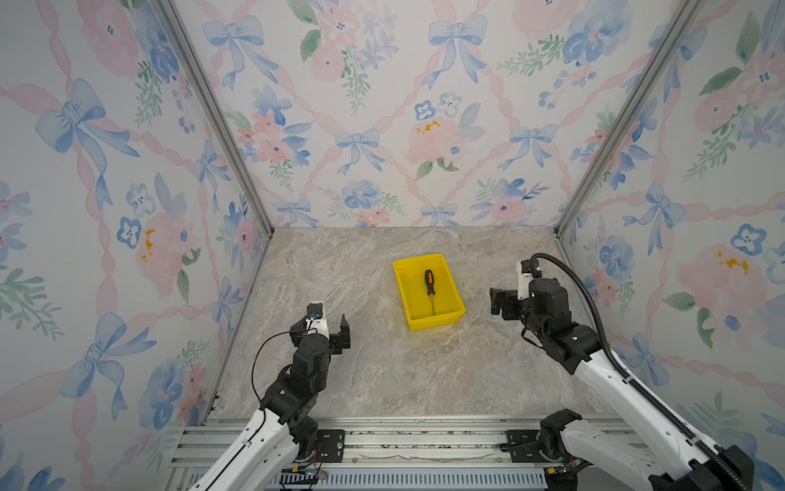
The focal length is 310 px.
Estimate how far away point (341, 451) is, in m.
0.75
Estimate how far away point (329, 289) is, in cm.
105.2
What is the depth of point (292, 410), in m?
0.56
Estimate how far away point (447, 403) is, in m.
0.82
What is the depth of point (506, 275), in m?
1.09
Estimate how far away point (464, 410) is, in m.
0.81
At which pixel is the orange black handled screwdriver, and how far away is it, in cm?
(430, 279), 103.8 cm
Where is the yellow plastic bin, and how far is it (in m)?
(421, 309), 0.993 m
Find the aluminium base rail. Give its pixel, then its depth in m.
(380, 453), 0.751 m
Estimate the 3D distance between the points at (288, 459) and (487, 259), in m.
0.86
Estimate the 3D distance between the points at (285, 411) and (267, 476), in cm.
13.4
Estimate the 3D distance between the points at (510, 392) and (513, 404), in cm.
3.0
